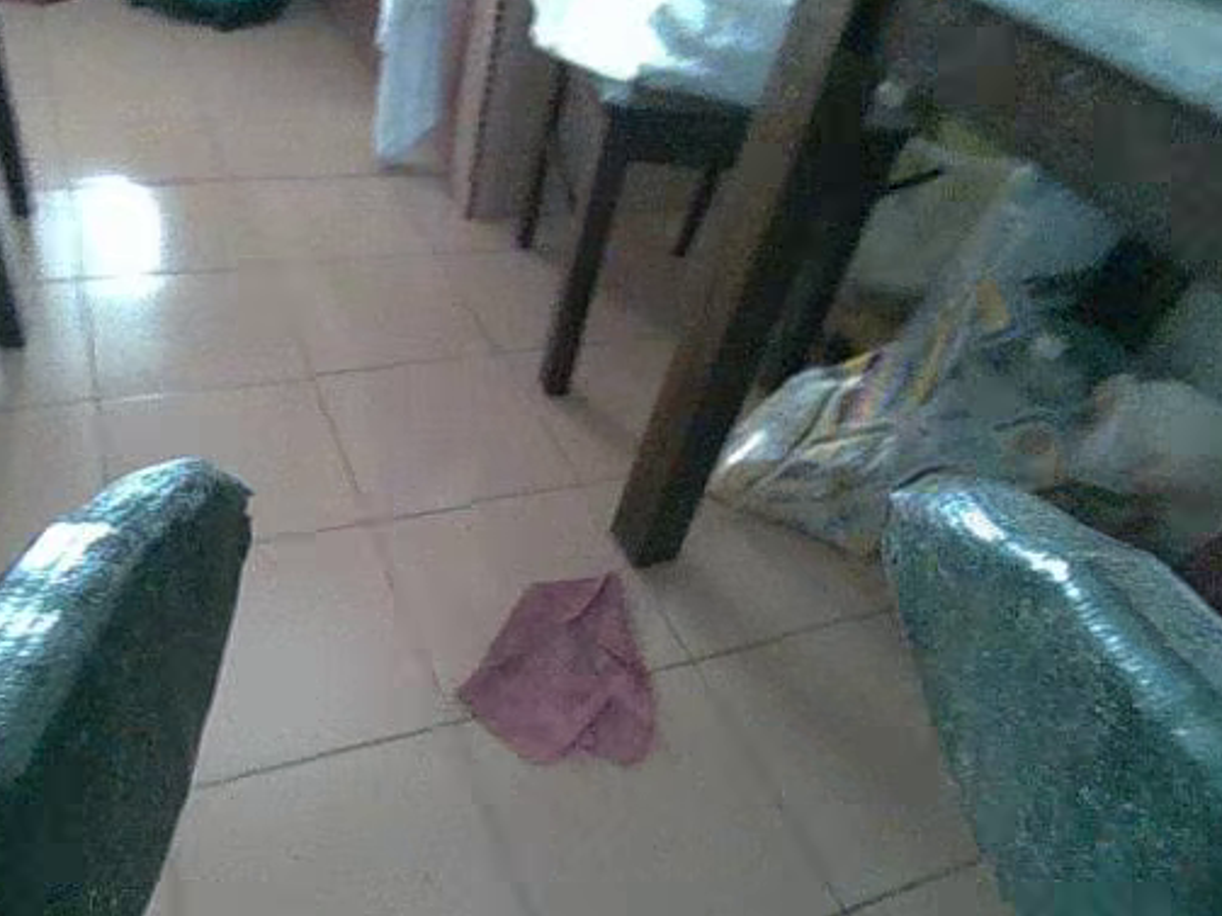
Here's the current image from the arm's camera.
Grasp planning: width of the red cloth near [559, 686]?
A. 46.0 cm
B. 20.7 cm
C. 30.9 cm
B
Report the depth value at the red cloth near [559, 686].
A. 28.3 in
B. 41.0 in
B
